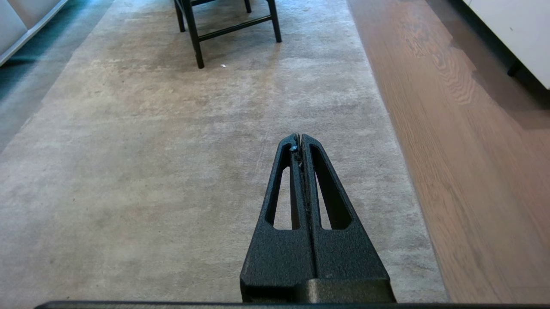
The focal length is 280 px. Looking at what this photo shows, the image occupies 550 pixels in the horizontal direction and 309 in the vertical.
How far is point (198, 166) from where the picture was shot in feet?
3.042

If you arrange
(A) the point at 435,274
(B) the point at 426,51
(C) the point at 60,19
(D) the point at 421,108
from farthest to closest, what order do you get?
(C) the point at 60,19
(B) the point at 426,51
(D) the point at 421,108
(A) the point at 435,274

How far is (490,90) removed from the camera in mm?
1058

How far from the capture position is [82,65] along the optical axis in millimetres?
1336

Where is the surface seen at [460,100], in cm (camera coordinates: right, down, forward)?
(71.6, -22.9, 103.4)

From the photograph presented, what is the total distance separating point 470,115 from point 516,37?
1.103ft

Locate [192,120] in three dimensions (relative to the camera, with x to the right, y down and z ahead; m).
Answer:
(-0.313, -0.155, 1.062)

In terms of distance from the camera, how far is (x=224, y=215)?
2.672 ft

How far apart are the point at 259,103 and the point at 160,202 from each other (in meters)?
0.521

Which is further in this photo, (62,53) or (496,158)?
(62,53)

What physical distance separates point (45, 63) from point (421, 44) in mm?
1839

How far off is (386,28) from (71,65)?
1575 millimetres

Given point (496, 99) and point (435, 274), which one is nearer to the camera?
point (435, 274)

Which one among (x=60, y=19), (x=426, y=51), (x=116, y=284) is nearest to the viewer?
(x=116, y=284)

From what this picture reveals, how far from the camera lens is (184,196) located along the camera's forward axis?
0.862 metres

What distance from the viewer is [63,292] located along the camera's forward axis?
72.3 centimetres

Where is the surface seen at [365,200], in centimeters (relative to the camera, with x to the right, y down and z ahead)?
(27.3, 11.8, 81.0)

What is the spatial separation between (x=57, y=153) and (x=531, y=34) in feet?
5.689

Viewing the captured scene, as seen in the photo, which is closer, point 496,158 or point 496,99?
point 496,158

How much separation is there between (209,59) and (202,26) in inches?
12.13

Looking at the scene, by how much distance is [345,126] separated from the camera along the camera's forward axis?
3.242 ft

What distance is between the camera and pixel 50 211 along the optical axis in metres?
0.870

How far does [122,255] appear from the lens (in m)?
0.766
